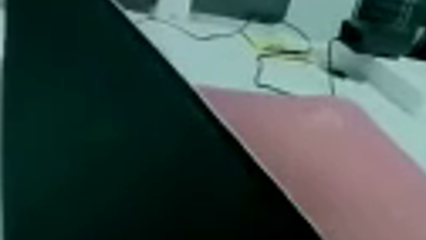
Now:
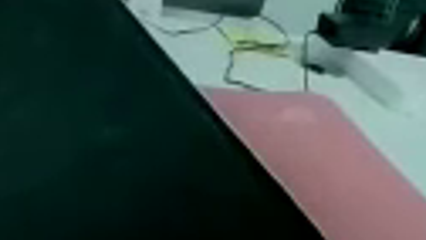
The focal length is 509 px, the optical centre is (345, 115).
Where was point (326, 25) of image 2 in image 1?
[348, 32]
